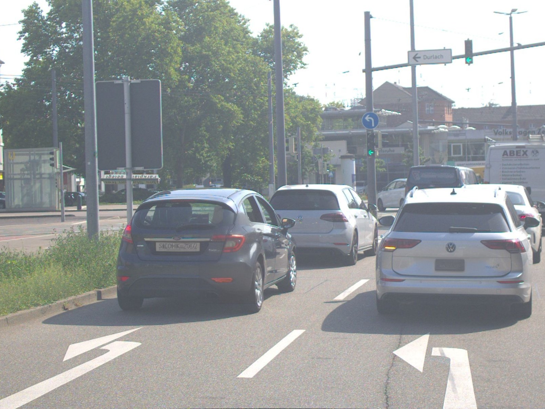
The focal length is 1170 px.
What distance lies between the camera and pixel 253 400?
26.8 feet

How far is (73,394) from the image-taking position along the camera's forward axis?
27.7ft

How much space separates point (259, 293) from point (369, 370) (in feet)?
12.0

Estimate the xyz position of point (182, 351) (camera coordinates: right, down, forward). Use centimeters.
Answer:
(-82, 133, 1062)

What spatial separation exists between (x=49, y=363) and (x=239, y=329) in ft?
9.89

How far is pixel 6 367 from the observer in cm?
966

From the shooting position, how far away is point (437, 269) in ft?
40.5

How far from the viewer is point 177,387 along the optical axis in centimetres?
870

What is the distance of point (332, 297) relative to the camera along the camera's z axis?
1534 centimetres

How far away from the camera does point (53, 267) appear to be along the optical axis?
14902mm

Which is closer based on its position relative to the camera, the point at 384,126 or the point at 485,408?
the point at 485,408

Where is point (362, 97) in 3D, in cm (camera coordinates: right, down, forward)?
(309, -365, 3996)

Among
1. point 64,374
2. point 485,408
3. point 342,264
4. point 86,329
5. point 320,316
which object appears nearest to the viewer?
point 485,408

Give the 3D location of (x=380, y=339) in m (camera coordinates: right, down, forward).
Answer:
(1.05, 1.31, 11.42)

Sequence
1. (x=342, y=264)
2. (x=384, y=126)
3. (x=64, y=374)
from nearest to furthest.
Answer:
(x=64, y=374) < (x=342, y=264) < (x=384, y=126)

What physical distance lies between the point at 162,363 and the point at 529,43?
3191 cm

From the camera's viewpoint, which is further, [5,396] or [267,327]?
[267,327]

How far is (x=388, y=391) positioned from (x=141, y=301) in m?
5.62

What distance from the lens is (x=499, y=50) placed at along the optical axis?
39.5m

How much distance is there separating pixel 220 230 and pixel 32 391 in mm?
4600

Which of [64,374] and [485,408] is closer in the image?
[485,408]

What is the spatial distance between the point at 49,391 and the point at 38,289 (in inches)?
185

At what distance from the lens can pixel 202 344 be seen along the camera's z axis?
11126 millimetres
